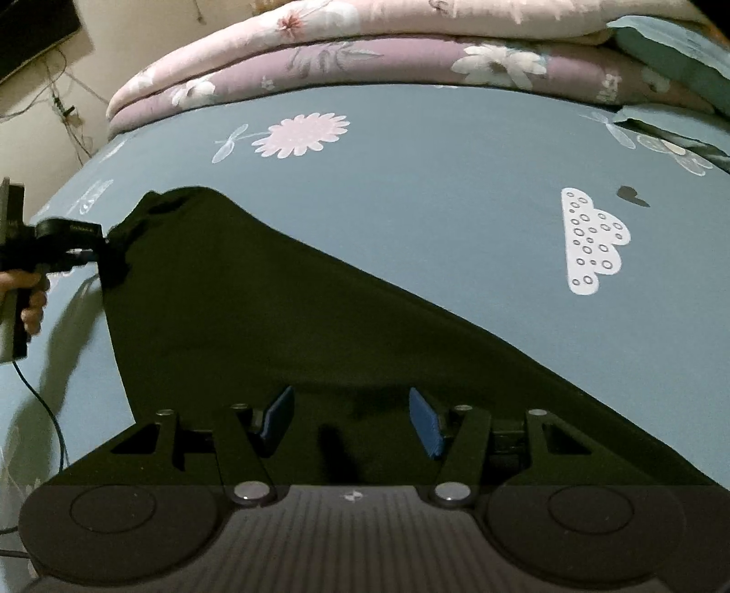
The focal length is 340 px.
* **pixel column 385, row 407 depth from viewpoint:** 19 centimetres.
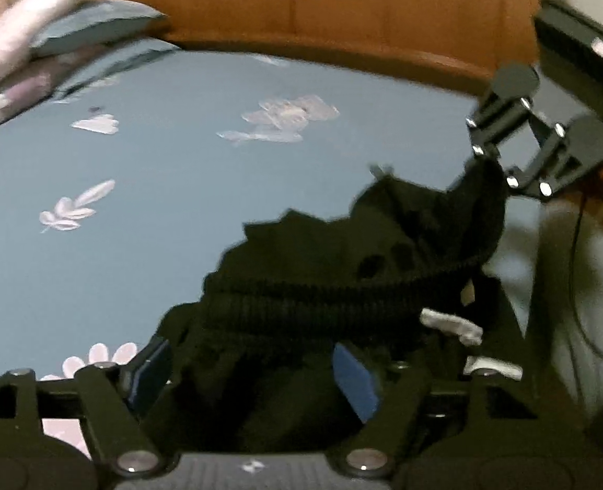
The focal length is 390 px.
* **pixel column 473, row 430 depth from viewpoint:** 6 centimetres.
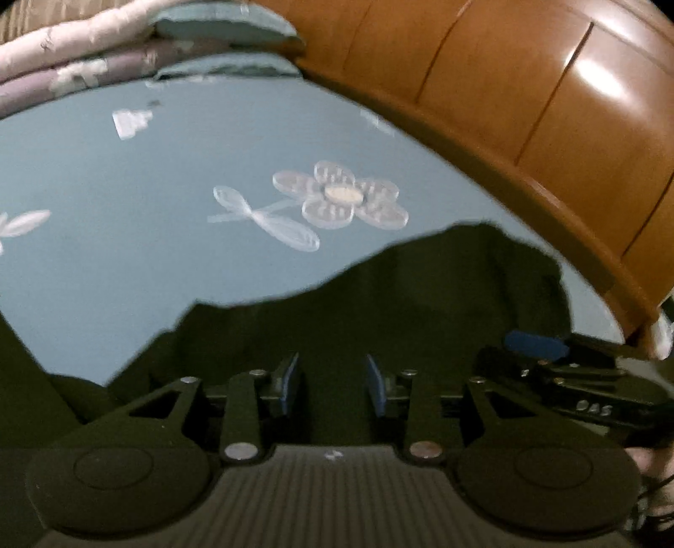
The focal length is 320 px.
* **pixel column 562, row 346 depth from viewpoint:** 20 centimetres.
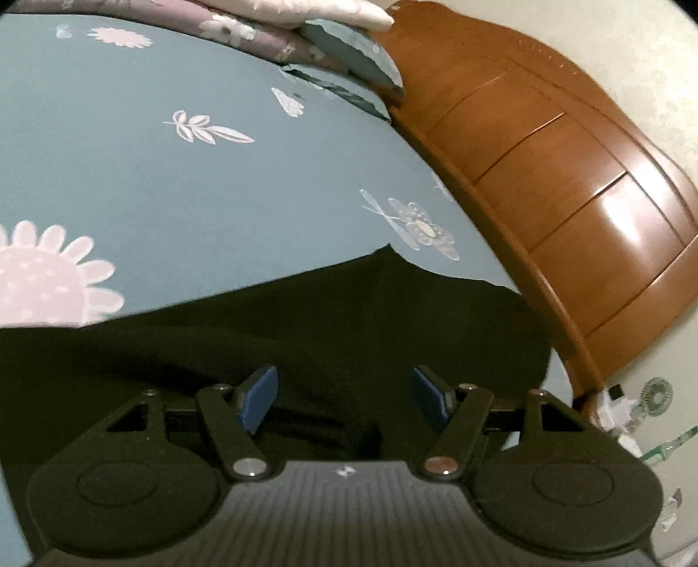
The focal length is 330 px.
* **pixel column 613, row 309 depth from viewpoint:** 56 centimetres.
